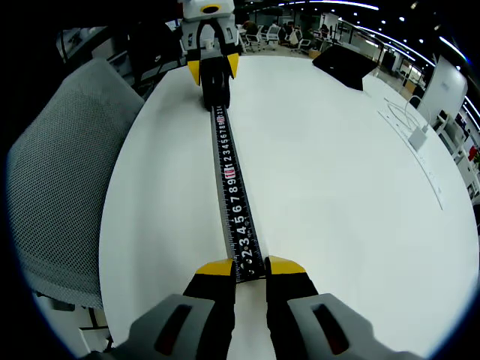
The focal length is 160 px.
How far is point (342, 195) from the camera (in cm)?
15.7
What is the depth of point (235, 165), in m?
0.17
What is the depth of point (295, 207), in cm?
15.2
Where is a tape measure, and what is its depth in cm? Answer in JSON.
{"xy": [237, 221], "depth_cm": 13.4}
